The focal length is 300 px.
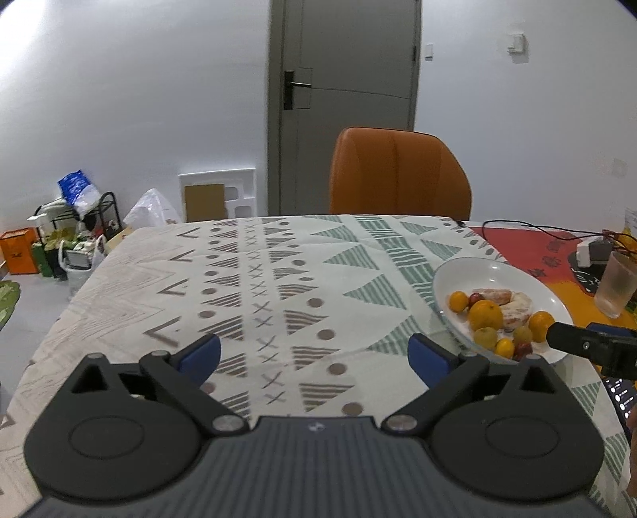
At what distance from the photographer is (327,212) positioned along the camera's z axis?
1.82m

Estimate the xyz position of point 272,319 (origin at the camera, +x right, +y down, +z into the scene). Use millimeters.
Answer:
(-46, 58, 313)

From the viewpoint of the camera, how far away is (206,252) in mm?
437

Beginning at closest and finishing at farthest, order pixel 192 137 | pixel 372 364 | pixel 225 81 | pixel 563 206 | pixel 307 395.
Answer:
1. pixel 307 395
2. pixel 372 364
3. pixel 563 206
4. pixel 225 81
5. pixel 192 137

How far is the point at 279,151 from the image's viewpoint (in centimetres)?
158.8

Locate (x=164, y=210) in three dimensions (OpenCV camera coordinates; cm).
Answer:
(-82.8, -30.3, 145.5)

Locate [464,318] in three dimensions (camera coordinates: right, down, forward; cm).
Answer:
(17.8, 6.3, 31.9)

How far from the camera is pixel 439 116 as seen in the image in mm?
1347

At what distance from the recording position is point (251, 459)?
4.8cm

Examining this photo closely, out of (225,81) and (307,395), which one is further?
(225,81)

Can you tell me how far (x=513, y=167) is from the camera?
3.008 feet

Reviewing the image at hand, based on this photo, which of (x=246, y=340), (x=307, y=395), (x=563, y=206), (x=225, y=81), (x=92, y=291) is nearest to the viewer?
(x=307, y=395)

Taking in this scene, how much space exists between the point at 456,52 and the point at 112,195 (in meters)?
2.07

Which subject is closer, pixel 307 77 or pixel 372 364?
pixel 372 364

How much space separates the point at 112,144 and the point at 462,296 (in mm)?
1884

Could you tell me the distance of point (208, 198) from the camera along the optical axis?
5.238 ft

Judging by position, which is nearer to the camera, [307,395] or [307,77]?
[307,395]

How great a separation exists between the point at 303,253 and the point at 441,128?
134.9 centimetres

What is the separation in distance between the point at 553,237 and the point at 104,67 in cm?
219.2

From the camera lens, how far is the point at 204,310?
31.6cm

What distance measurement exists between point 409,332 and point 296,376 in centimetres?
13.4

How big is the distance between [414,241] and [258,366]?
13.63 inches

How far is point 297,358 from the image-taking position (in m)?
0.28
